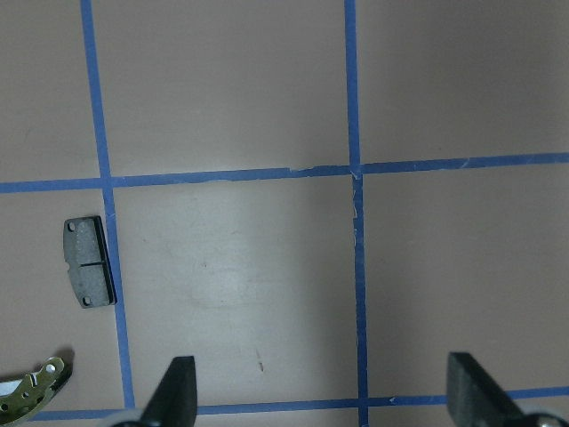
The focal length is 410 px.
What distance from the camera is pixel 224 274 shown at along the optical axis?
40.8 cm

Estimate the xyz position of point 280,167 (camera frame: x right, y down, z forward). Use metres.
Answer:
(-0.006, -0.045, 0.394)

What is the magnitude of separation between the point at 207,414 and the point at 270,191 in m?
0.24

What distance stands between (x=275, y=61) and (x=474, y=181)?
21.9 cm

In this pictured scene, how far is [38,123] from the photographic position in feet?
1.28

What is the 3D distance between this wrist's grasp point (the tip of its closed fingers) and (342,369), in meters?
0.28

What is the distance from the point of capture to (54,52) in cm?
38.1

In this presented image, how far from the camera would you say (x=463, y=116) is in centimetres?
38.6

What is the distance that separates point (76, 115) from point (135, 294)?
18.1 centimetres

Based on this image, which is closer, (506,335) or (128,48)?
(128,48)

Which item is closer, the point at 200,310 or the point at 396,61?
the point at 396,61

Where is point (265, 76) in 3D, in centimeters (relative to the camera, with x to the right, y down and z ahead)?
(-2.0, -12.9, 38.2)

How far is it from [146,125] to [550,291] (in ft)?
1.40

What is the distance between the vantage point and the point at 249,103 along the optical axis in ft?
1.27

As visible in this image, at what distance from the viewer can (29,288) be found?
0.41 meters

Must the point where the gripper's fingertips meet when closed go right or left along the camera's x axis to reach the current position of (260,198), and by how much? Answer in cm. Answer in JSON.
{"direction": "left", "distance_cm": 3.8}

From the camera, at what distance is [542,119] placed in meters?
0.39

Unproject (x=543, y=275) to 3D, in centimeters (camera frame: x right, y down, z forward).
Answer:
(25.3, 5.9, 40.6)

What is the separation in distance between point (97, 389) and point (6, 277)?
0.14 metres

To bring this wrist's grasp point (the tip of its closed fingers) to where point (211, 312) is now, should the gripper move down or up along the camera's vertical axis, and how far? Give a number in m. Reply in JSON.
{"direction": "down", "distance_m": 0.040}

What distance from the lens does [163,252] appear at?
40.5cm

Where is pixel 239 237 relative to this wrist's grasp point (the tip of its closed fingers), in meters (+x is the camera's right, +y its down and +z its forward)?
(-0.059, -0.036, 0.243)

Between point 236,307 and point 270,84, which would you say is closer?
point 270,84

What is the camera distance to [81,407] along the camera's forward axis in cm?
42.8

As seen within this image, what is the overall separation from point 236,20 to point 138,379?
366 millimetres
